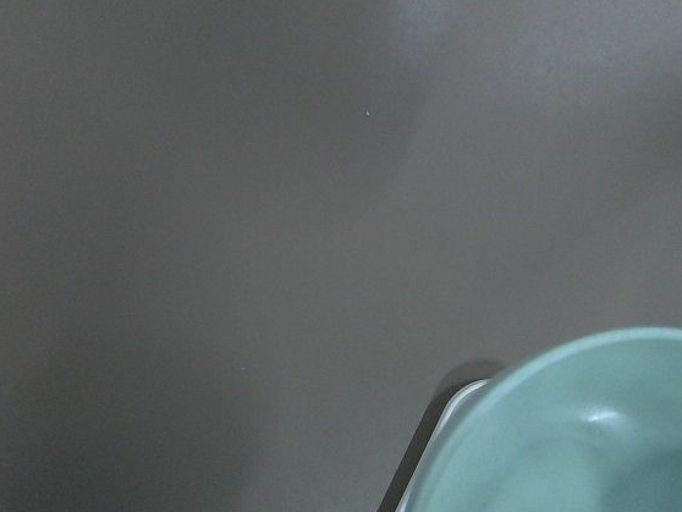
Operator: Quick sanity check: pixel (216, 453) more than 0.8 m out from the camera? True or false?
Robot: False.
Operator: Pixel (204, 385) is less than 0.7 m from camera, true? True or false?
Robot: True.
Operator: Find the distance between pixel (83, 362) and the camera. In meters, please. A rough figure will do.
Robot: About 0.33 m.
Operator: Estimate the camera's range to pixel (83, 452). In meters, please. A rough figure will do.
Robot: About 0.34 m.
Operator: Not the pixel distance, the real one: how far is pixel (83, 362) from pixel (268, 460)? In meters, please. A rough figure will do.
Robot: About 0.13 m.
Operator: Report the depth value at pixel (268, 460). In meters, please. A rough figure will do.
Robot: About 0.36 m.
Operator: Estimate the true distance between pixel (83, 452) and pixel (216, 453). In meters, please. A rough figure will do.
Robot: About 0.08 m.
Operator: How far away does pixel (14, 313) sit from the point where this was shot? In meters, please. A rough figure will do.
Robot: About 0.32 m.
